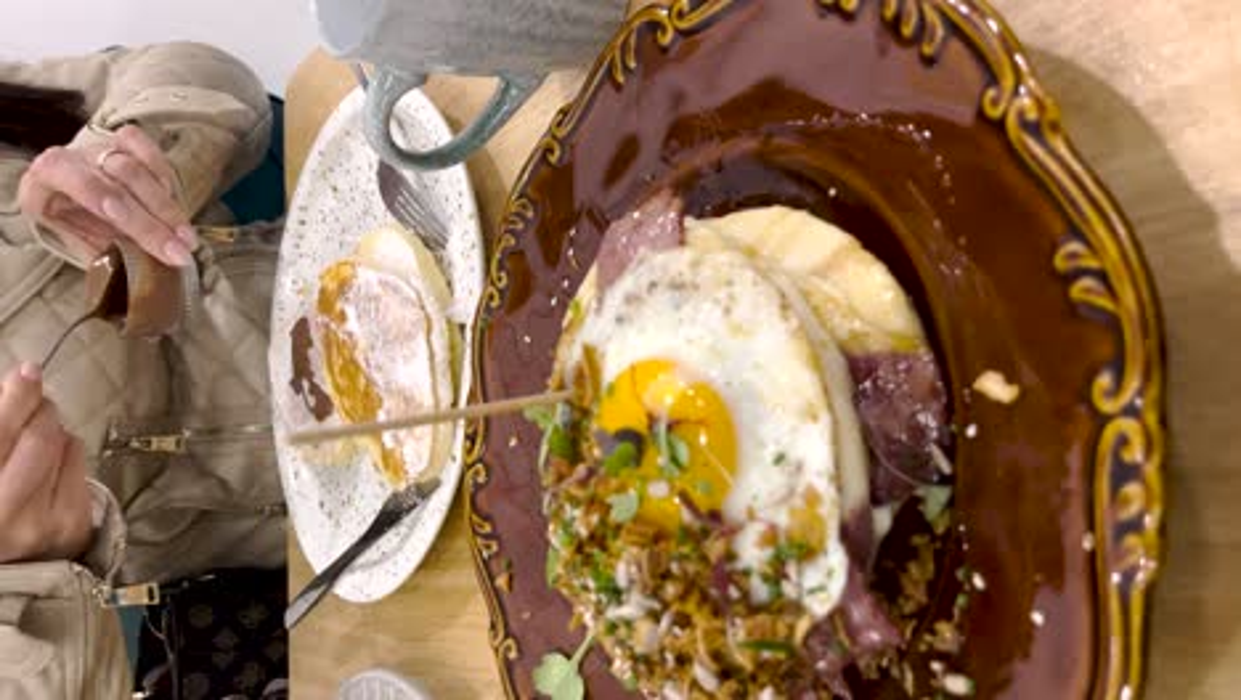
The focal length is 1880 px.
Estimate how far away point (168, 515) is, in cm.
107.0
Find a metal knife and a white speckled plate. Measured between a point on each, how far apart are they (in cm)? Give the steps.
Metal knife: pixel (361, 544), depth: about 90.2 cm
White speckled plate: pixel (306, 255), depth: about 98.1 cm
Difference across the image: about 14.8 cm
Depth difference = 98.1 - 90.2 = 7.9 cm
Total distance = sqrt(difference across the image^2 + depth difference^2) = sqrt(14.8^2 + 7.9^2) = 16.8 cm
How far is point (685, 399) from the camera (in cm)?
63.5
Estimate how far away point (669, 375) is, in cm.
64.2
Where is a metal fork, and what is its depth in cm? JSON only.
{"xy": [412, 208], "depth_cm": 87.9}
